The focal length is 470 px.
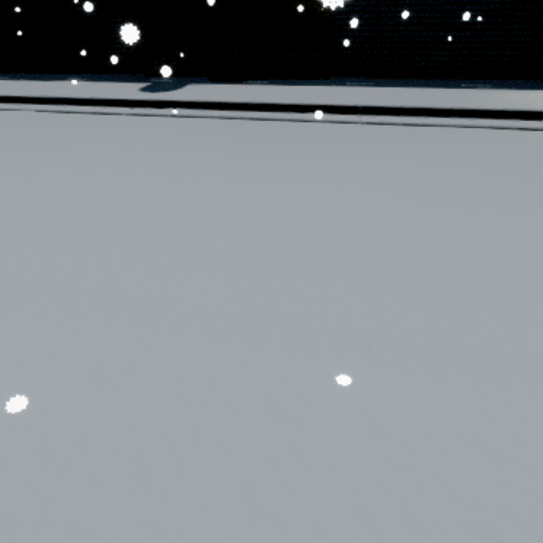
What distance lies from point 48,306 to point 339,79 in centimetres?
987

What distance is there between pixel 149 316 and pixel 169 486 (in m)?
1.55

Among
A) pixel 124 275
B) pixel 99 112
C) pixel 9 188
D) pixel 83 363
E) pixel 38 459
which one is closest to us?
pixel 38 459

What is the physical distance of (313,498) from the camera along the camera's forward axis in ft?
8.66

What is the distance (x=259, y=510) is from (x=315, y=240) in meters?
2.98

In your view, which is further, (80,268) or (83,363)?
(80,268)

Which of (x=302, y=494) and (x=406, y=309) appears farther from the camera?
(x=406, y=309)

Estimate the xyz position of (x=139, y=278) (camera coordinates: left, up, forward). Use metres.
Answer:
(1.28, -0.06, 4.38)

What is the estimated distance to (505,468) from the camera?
284 centimetres

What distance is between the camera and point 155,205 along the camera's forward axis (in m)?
5.79

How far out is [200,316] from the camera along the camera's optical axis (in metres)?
3.92

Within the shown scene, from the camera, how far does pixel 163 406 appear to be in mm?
3122

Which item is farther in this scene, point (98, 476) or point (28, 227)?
point (28, 227)

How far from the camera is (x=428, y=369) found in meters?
3.47

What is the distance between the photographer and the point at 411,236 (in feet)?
16.8

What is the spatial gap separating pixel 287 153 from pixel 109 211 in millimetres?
3170

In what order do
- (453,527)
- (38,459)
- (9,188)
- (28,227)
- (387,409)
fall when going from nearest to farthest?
(453,527), (38,459), (387,409), (28,227), (9,188)

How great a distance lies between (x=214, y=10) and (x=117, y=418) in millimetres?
10585

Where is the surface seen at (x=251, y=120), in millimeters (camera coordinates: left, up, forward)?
(445, 3127, 9320)

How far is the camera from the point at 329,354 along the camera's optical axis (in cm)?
357

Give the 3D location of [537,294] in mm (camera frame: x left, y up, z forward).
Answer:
(-2288, -179, 4258)

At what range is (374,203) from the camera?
5.86 meters

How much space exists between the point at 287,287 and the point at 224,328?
79cm
